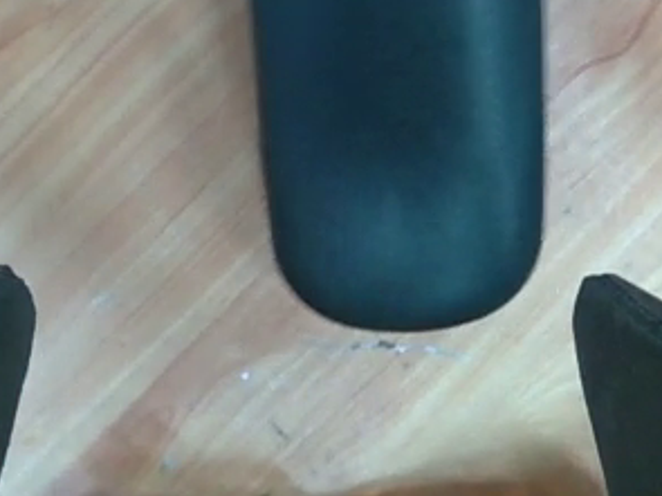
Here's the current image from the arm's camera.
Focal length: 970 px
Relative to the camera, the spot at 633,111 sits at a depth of 24 cm.
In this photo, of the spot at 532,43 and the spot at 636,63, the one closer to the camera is the spot at 532,43.
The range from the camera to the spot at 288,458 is 25 cm.
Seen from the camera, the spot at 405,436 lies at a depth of 25 cm.
